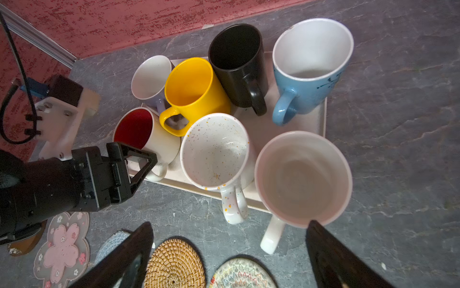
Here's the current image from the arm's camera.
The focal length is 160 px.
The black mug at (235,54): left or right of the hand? right
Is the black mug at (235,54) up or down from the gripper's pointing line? up
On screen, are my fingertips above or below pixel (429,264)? above
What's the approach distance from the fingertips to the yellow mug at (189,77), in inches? 8.9 inches
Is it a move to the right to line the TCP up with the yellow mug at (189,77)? nope
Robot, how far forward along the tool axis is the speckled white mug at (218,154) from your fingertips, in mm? 179 millimetres
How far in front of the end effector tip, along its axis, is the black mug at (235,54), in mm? 242 millimetres
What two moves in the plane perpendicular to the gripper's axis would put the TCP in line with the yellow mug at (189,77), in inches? 2.4 inches left, 2.1 inches up
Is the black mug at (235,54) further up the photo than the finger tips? yep
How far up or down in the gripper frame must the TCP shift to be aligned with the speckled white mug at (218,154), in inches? 2.4 inches down
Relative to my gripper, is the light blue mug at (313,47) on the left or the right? right
